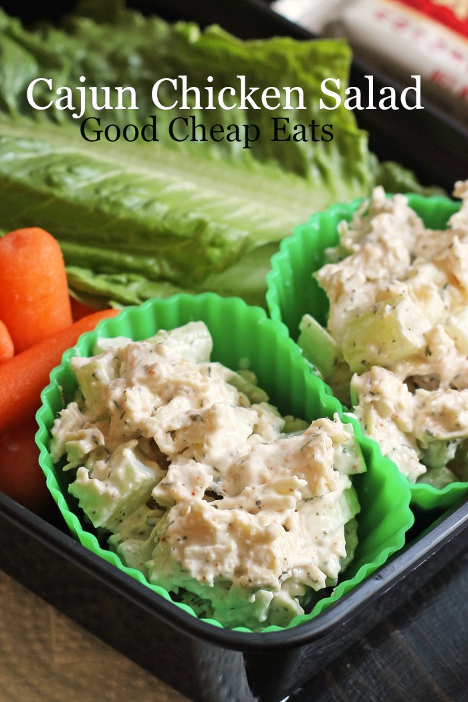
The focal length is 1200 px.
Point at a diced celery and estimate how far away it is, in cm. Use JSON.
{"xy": [115, 487], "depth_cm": 22.6}
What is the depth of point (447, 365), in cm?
25.0
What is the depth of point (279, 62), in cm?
32.3
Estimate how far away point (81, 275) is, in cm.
29.3
